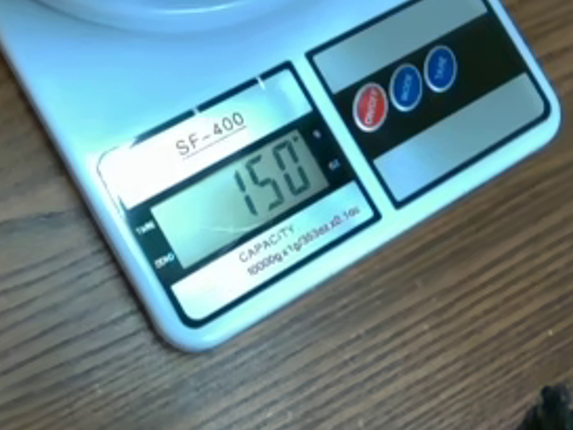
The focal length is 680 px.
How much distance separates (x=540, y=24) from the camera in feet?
0.866

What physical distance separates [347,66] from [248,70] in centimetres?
3.2

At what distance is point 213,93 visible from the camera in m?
0.202

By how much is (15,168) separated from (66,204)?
0.064ft

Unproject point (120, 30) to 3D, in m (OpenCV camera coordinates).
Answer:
(-0.050, -0.055, 0.199)

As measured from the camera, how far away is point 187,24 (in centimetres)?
19.6

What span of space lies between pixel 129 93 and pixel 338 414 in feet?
0.373

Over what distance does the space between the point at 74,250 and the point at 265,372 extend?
68mm

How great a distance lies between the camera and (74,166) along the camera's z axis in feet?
0.621

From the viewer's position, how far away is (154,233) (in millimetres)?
190

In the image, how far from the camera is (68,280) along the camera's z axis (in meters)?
0.198

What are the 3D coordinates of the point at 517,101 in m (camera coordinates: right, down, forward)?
(0.074, -0.037, 0.232)

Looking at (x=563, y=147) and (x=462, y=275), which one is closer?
(x=462, y=275)

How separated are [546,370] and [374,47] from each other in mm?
116

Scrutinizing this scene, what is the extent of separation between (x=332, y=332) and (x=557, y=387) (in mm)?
74

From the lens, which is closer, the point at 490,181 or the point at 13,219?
the point at 13,219

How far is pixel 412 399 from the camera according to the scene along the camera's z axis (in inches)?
8.44

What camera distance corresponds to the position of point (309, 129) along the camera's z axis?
0.209 meters

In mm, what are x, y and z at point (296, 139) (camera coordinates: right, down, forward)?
(2, -23, 207)

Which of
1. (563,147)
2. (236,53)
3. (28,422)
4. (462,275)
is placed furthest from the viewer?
(563,147)

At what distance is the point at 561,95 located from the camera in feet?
0.844

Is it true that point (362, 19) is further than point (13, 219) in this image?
Yes

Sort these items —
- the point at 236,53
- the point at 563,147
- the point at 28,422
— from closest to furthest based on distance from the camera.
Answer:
the point at 28,422 → the point at 236,53 → the point at 563,147
